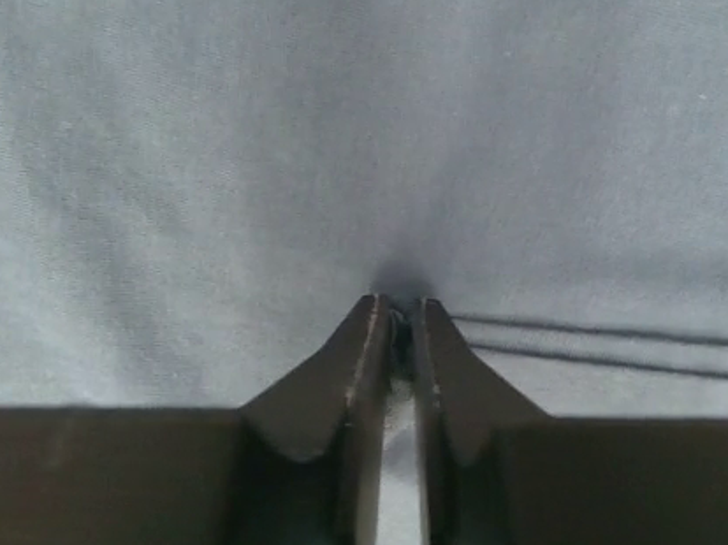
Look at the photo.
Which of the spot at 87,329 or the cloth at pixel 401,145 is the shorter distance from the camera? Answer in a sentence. I'd say the cloth at pixel 401,145.
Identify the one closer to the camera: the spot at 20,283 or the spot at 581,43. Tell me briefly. The spot at 581,43.
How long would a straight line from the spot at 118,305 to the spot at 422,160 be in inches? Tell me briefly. About 3 inches, straight-line.
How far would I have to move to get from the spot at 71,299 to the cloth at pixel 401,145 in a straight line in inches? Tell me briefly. Estimated: 3 inches.
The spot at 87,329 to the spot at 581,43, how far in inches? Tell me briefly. About 5 inches apart.
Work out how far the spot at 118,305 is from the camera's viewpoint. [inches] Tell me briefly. Somewhere near 6 inches.
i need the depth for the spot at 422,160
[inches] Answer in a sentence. The spot at 422,160 sits about 5 inches away.
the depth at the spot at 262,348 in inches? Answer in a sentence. I'd say 6 inches.
